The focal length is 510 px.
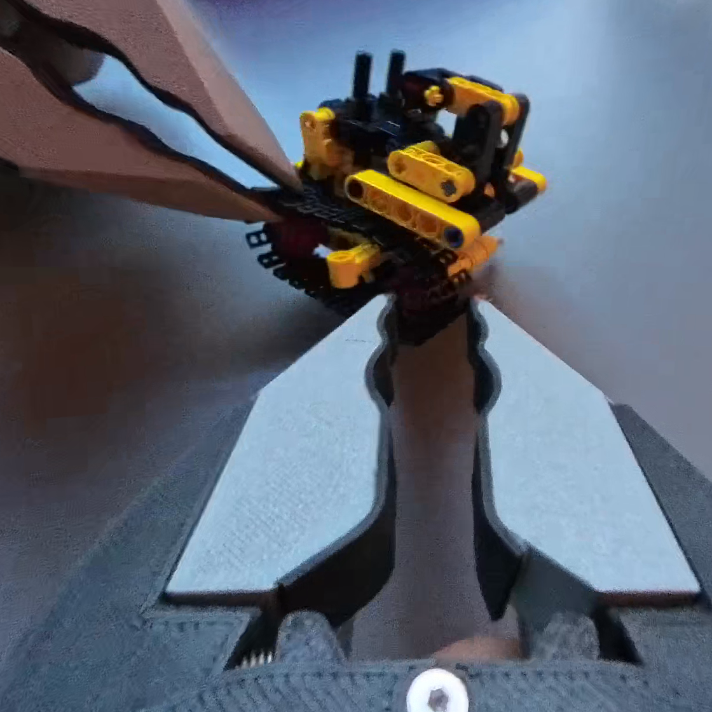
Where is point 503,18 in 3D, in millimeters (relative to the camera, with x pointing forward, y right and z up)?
(236, 73, 163)

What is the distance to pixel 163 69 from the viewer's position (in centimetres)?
13.8

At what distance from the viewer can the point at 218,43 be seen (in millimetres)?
255

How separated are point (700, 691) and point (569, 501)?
0.089ft

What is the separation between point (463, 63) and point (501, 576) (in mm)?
231

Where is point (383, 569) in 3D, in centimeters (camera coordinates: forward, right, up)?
(7.8, 0.5, -3.2)

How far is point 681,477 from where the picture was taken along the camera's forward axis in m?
0.073

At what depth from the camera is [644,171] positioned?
7.52 inches

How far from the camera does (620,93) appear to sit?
20.8 centimetres

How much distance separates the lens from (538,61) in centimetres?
22.3

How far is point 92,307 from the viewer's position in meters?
0.205

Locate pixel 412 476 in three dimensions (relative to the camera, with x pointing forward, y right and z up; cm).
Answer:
(16.0, 1.9, -3.8)

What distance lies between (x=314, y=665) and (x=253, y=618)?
0.013 metres

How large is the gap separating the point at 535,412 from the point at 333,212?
0.092 metres

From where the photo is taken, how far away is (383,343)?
0.368 ft

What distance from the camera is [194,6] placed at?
0.878 ft
